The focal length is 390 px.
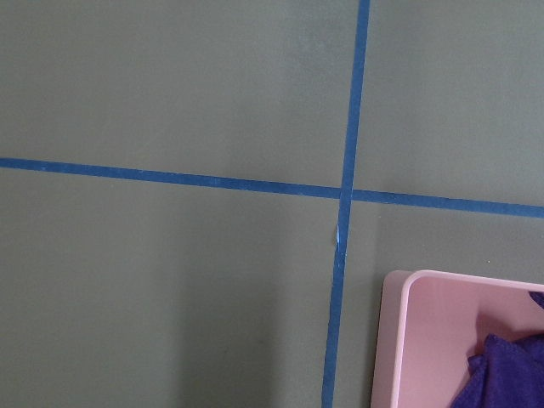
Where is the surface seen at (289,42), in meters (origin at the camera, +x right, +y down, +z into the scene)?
(0.015, -0.149, 0.367)

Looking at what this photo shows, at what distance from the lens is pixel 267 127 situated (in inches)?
14.32

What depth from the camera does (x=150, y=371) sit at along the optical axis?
0.357 meters

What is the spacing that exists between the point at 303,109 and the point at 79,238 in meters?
0.243

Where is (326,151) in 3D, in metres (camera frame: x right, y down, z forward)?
(0.049, -0.046, 0.358)

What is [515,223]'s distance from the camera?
34.1 centimetres

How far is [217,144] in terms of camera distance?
36.7 cm

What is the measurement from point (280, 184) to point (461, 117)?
6.76 inches

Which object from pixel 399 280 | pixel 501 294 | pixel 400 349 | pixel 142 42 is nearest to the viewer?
pixel 400 349

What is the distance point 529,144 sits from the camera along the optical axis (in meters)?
0.344

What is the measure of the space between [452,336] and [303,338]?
0.127 metres

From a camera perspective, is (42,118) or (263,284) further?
(42,118)

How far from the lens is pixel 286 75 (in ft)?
1.199

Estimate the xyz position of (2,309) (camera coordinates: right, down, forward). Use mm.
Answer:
(-257, 102, 372)

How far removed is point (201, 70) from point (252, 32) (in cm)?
6.0

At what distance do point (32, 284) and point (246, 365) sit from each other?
21.6 centimetres

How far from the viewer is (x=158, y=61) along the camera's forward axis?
1.236ft

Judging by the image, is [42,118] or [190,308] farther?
[42,118]

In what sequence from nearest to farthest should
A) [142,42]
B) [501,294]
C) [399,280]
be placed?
[399,280]
[501,294]
[142,42]

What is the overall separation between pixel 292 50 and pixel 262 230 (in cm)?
17.0

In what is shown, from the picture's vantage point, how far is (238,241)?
14.13 inches

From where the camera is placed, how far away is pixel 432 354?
1.103 feet
